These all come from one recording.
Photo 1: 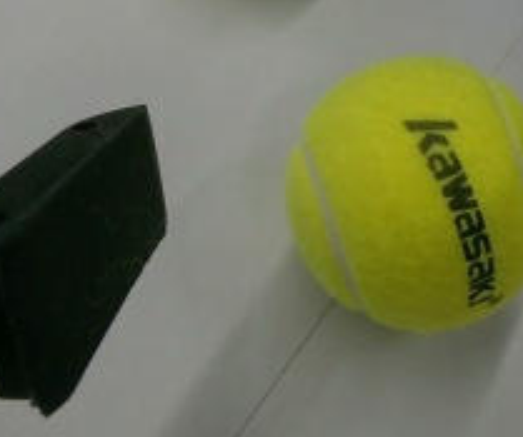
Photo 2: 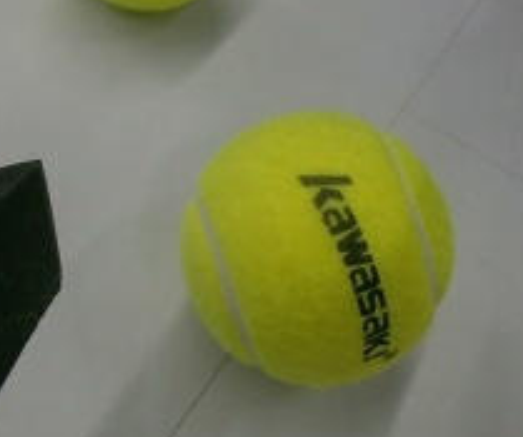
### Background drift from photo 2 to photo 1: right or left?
right

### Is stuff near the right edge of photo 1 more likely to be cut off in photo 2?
no

